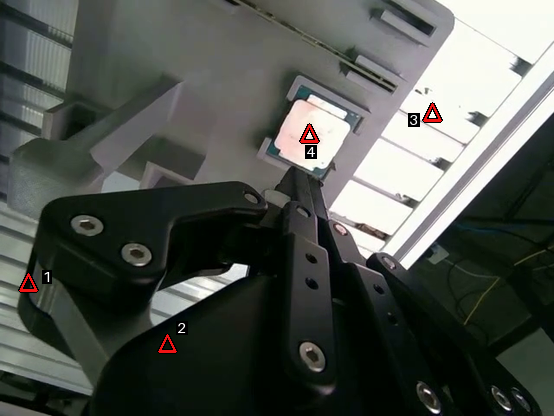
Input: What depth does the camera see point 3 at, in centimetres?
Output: It's about 24.8 cm away.
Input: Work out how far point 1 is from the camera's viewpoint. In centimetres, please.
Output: That's 7.7 cm.
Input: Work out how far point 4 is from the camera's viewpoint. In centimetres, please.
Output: That's 23.8 cm.
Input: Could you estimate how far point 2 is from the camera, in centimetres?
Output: The depth is 6.1 cm.
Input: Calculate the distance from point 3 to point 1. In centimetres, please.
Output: About 25.6 cm, straight-line.
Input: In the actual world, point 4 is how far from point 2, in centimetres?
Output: Roughly 19.7 cm in a straight line.
